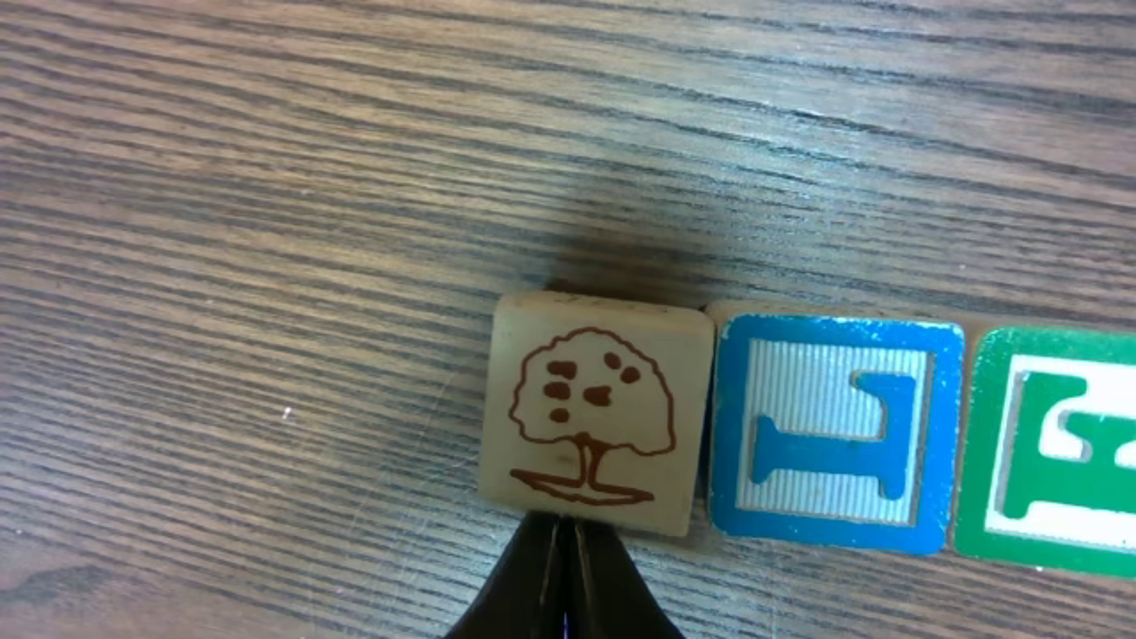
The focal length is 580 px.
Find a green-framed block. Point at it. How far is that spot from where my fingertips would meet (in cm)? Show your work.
Where the fingertips would meet: at (561, 528), depth: about 9.5 cm
Green-framed block: at (1048, 489), depth: about 7.0 cm
Forward = object depth - fingertip depth = 7.0 - 9.5 = -2.5 cm
Right of the fingertips: about 6.0 cm
Down from the fingertips: about -1.4 cm
Distance = sqrt(forward^2 + right^2 + down^2) = sqrt((-2.5)^2 + 6.0^2 + (-1.4)^2) = 6.6 cm
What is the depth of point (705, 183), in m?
0.103
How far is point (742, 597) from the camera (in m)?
0.108
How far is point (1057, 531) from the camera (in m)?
0.071
